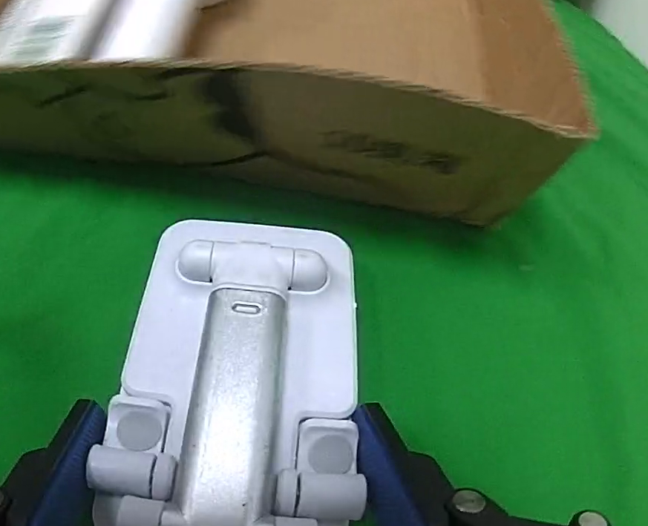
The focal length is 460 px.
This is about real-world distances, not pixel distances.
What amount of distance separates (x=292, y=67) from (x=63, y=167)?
0.383ft

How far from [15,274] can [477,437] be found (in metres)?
0.171

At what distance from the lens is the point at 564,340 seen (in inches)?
6.51

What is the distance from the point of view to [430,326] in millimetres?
157

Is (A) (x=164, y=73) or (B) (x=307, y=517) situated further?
(A) (x=164, y=73)

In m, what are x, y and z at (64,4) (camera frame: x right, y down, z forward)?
(-0.121, -0.135, 0.178)

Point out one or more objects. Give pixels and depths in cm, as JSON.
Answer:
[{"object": "cardboard box", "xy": [371, 147], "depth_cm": 15.1}, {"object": "white folding phone stand", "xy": [235, 403], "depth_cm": 10.6}]

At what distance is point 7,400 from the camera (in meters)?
0.115

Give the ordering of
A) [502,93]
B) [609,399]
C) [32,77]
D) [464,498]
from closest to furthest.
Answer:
[464,498], [32,77], [609,399], [502,93]

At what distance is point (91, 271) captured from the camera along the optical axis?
0.488 ft

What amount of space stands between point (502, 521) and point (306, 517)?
4.7cm

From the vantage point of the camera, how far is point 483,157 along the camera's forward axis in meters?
0.146

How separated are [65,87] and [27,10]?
107 millimetres

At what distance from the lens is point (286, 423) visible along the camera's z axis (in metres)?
0.112

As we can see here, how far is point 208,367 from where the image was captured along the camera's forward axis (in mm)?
111

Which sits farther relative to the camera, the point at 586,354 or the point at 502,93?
the point at 502,93

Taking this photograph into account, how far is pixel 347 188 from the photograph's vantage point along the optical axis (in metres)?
0.177

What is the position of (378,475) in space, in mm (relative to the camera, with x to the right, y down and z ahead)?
(14, 47, 96)
